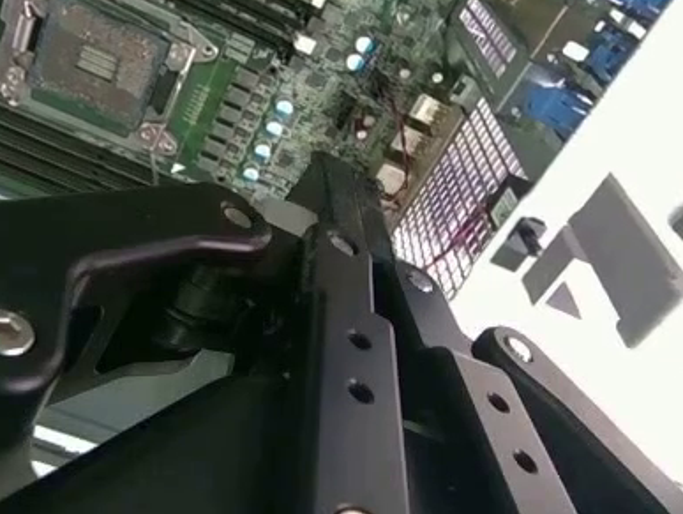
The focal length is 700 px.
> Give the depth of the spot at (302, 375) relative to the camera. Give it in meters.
0.085 m.
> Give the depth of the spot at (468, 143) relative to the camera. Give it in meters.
0.305 m.
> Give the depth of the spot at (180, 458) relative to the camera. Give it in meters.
0.072 m.
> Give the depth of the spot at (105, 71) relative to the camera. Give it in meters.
0.334 m.
